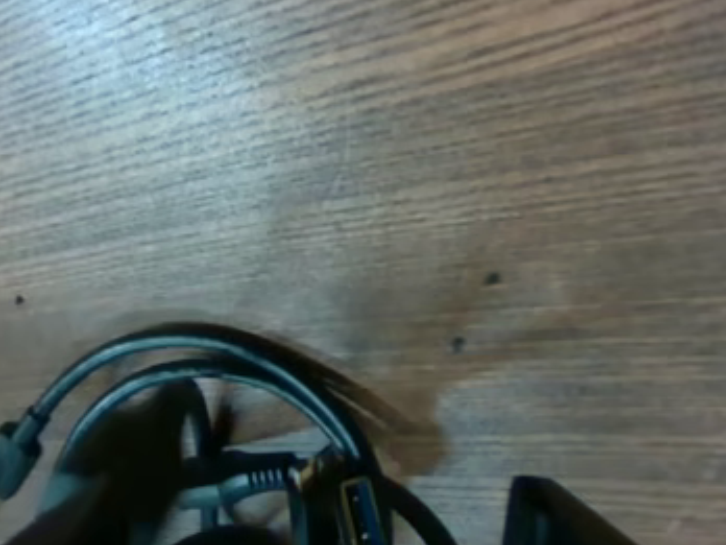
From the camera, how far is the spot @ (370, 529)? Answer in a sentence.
The spot @ (370, 529) is at a depth of 16.0 centimetres.
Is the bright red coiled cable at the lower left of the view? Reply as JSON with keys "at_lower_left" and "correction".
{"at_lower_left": true, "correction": "the coiled cable is black, not bright red"}
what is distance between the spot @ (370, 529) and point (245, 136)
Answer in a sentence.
The spot @ (370, 529) and point (245, 136) sit about 9.7 centimetres from each other.
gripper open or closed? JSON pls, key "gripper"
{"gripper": "open"}
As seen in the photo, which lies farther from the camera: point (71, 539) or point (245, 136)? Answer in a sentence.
Comparing how far point (71, 539) and point (245, 136) are from the camera, the farther is point (245, 136).
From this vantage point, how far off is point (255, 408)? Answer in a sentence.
From where the picture was taken, point (255, 408) is about 18.8 centimetres away.
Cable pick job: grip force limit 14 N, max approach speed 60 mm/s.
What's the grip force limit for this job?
14 N
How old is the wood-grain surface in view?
I can't tell its age from a photo.
